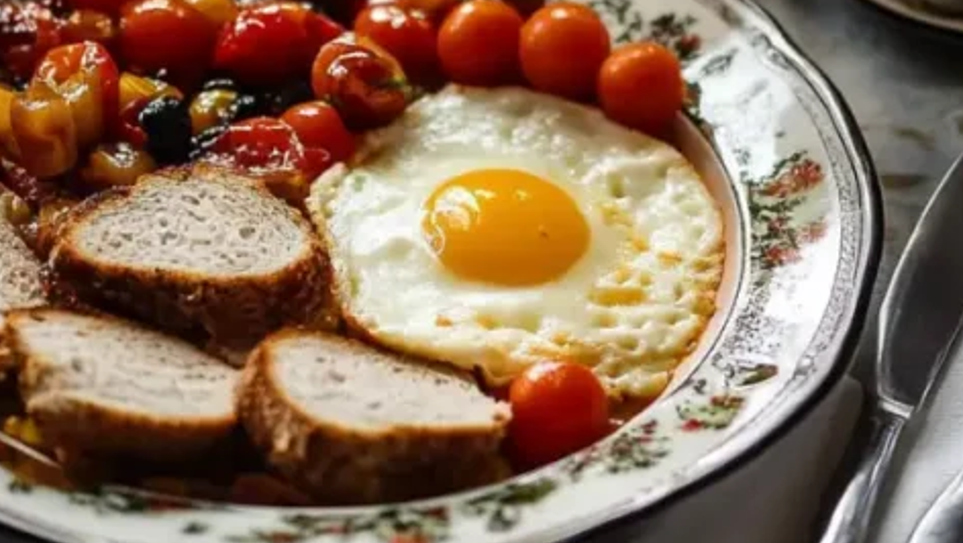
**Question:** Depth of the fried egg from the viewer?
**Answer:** It's 82.5 centimeters away.

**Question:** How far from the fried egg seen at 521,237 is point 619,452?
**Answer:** My estimate is 7.5 centimeters.

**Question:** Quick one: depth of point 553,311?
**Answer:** I'd say 81.4 centimeters.

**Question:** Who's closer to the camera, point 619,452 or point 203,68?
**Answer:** That's point 619,452.

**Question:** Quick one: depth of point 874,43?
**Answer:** Estimated at 92.6 centimeters.

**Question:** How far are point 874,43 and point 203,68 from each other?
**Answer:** Close to 19.0 centimeters.

